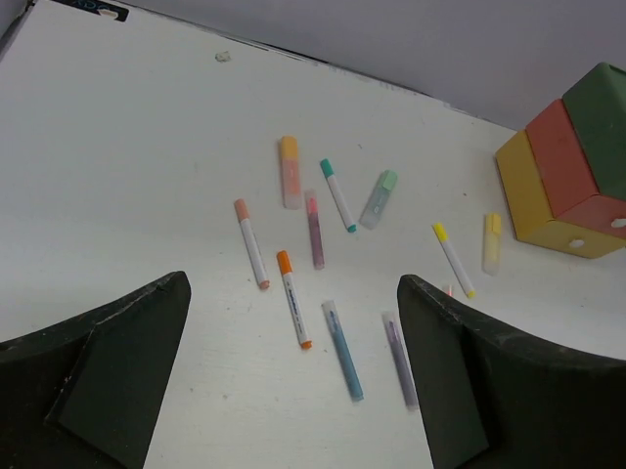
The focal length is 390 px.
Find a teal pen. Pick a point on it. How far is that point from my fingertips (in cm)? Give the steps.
Where the fingertips would meet: at (291, 281), depth ≈ 14.9 cm
Teal pen: at (329, 308), depth ≈ 47.2 cm
Ahead = object depth − fingertip depth = 47.2 − 14.9 = 32.3 cm
Right of the fingertips ≈ 3.4 cm
Down from the fingertips ≈ 6.9 cm
Total distance = √(ahead² + right² + down²) = √(32.3² + 3.4² + 6.9²) = 33.2 cm
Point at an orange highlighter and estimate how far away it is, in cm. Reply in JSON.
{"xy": [291, 192], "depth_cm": 53.0}
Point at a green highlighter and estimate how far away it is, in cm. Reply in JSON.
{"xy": [387, 180], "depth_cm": 59.9}
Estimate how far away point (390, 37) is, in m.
0.699
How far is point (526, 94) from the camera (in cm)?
80.6
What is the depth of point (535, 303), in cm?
60.5
